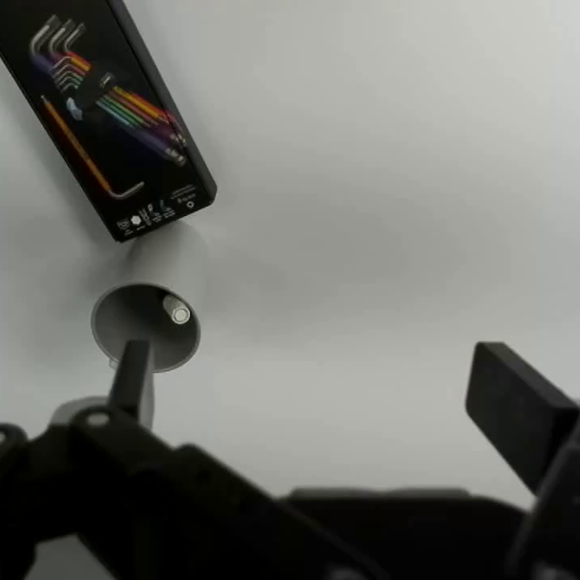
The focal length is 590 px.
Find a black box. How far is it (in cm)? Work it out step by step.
Location: (67, 41)
Opposite edges: (46, 128), (153, 62)
Size in pixels = √((153 - 46)² + (128 - 62)²) = 126 px
Actual size ≈ 10.0 cm
Depth = focal length · actual size / size in pixels = 590 · 10.0 / 126 = 46.8 cm
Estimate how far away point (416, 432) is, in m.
0.64
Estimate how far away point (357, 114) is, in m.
0.47
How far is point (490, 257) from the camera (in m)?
0.53
